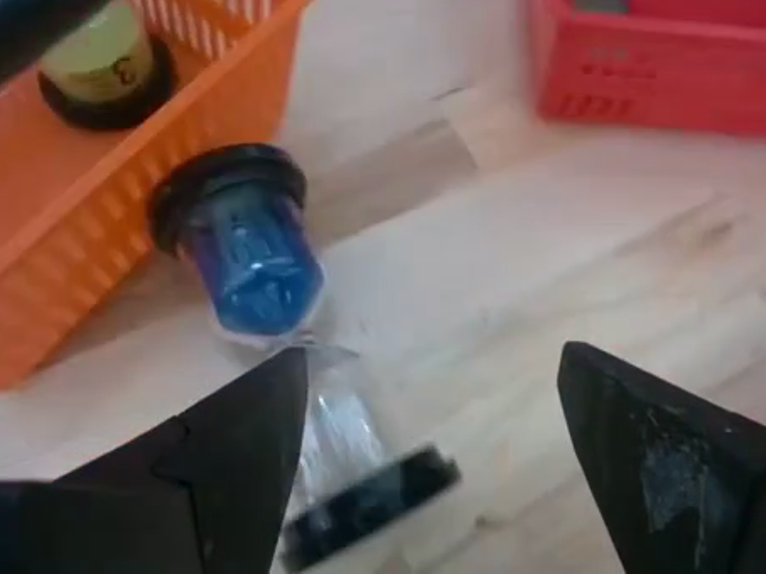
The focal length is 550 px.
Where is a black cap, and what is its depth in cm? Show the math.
Position in the image: (245, 162)
Edge pixels: (149, 217), (295, 165)
Apparent size = √((295 − 149)² + (217 − 165)²) = 155 px
Physical size ≈ 4.2 cm
Depth = focal length × physical size / apparent size = 550 × 4.2 / 155 = 14.9 cm
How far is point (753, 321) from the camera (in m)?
0.181
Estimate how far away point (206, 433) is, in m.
0.068
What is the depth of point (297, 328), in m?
0.154
